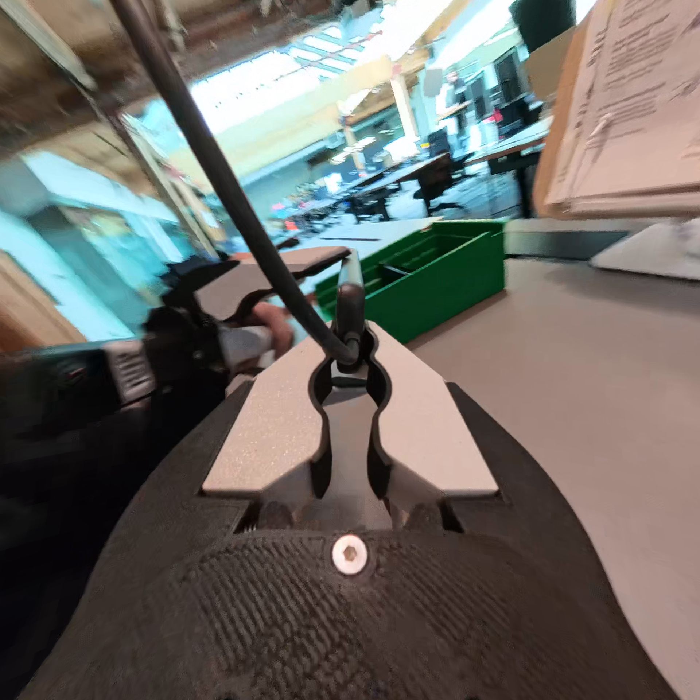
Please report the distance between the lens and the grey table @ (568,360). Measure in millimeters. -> The depth is 305 millimeters.
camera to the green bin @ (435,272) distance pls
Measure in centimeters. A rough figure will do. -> Around 41 centimeters.
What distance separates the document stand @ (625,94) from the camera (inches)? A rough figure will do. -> Somewhere near 12 inches.
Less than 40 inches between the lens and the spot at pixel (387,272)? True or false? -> True.
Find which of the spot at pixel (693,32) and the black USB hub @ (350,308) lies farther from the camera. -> It would be the spot at pixel (693,32).
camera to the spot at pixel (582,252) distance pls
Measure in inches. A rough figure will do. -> Around 18 inches.
